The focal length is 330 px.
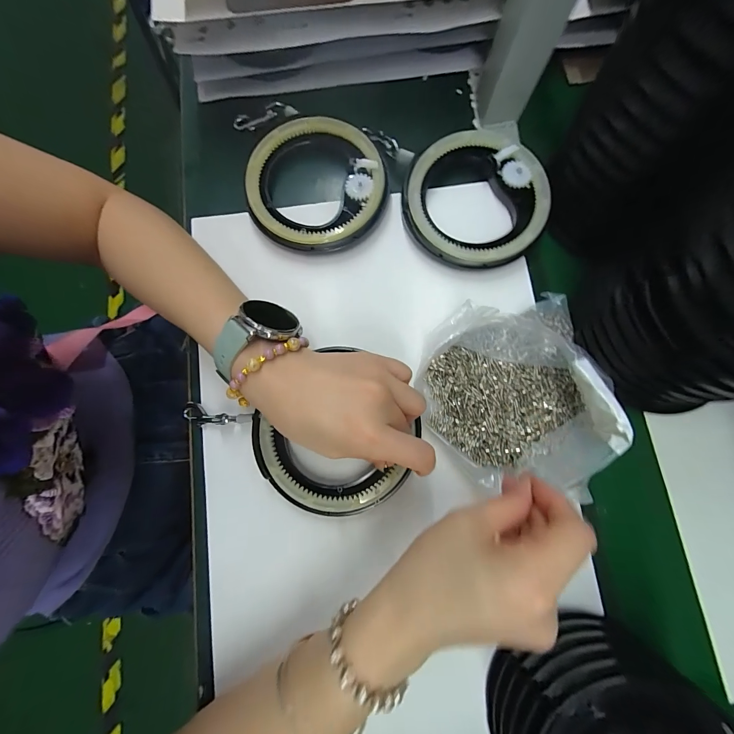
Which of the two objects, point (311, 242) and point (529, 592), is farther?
point (311, 242)

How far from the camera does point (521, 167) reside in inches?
11.53

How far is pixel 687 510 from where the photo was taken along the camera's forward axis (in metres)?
0.28

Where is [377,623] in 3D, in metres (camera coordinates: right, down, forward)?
(0.005, 0.135, 0.174)

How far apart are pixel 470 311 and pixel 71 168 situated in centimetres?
31.0

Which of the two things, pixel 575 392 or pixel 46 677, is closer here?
pixel 575 392

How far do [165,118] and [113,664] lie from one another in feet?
6.59

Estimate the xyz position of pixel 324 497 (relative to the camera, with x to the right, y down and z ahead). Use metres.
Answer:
(-0.034, 0.102, 0.259)

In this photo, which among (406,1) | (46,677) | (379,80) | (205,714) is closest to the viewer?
(205,714)

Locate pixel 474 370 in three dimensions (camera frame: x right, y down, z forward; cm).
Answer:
(8.9, 0.3, 27.5)

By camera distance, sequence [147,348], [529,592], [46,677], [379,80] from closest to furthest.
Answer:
[529,592], [379,80], [147,348], [46,677]

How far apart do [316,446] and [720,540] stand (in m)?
0.34

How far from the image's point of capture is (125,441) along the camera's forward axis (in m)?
0.34

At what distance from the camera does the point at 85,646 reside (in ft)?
3.06

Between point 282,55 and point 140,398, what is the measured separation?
1.202ft

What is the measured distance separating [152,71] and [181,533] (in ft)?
6.02

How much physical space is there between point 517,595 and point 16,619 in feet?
0.90

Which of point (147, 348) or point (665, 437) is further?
point (147, 348)

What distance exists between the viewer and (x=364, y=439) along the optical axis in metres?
0.19

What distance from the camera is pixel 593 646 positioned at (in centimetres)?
21.3

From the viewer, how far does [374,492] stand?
0.26m

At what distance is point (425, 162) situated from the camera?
0.30 meters

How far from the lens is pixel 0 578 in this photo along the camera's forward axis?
0.585 feet
